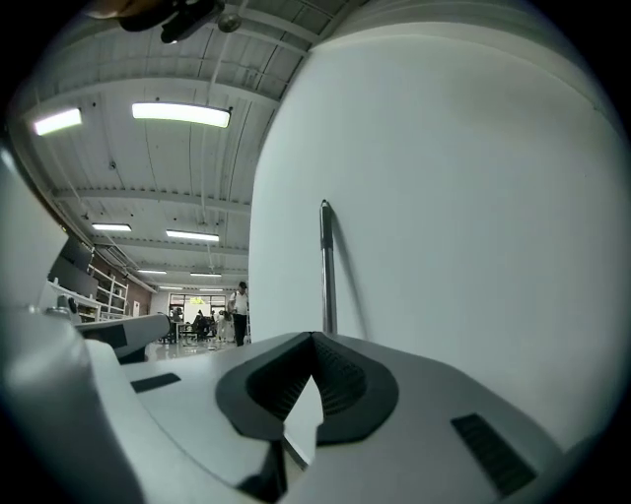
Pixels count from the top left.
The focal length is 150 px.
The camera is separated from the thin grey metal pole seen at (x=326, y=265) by 9 inches.
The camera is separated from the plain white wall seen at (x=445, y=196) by 5 inches.
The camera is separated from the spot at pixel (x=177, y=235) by 112 inches.
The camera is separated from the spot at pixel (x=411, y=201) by 6 inches.
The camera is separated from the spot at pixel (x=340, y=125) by 11 inches.
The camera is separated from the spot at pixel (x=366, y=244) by 8 inches.
